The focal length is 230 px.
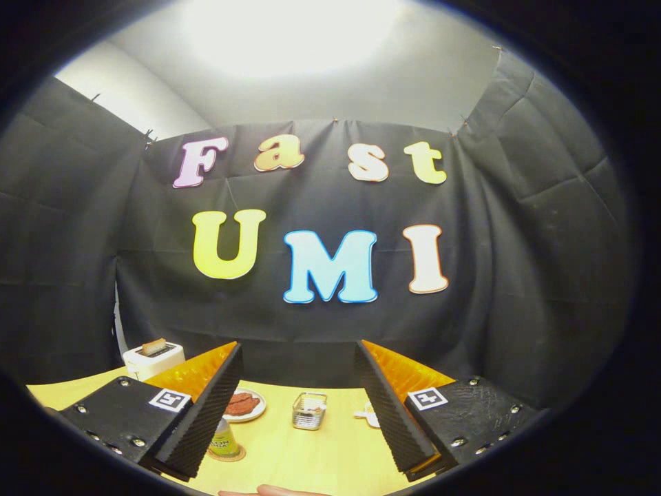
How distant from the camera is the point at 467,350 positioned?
717mm

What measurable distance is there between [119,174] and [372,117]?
2574 millimetres

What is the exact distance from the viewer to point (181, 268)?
0.799 metres

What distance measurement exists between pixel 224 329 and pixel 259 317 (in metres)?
0.157

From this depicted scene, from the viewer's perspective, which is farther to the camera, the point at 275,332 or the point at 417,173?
the point at 417,173

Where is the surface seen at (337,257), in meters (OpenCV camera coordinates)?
(0.027, 0.042, 0.836)

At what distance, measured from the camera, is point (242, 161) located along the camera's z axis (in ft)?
3.098

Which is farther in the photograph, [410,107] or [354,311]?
[410,107]

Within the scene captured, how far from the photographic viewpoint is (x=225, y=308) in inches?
30.43

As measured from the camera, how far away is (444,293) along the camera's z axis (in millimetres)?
808

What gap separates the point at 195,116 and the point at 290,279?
2818 mm

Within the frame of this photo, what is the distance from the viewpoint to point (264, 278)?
31.86 inches

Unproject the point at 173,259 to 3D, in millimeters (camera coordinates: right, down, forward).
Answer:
(-674, 50, 806)

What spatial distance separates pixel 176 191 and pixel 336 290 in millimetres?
922

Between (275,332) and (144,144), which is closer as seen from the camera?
(275,332)

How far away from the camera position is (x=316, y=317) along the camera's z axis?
30.81 inches

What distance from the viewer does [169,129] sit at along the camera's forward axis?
63.73 inches
